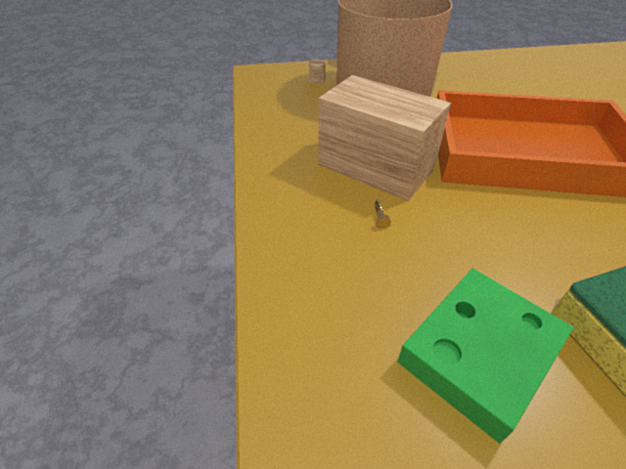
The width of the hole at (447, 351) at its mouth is 1.7 cm.
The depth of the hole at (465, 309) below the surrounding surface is 1.3 cm.
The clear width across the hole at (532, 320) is 1.2 cm.
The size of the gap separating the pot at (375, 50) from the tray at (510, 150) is 1.7 cm.
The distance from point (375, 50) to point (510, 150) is 17.7 cm.
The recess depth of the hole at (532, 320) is 0.6 cm.
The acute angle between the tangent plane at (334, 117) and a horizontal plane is 90 degrees.
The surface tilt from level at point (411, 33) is 90 degrees.
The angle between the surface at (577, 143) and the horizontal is 0 degrees.
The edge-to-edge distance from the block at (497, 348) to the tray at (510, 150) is 12.6 cm.
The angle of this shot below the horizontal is 45 degrees.
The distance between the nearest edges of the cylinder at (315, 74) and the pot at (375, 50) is 2.4 cm.
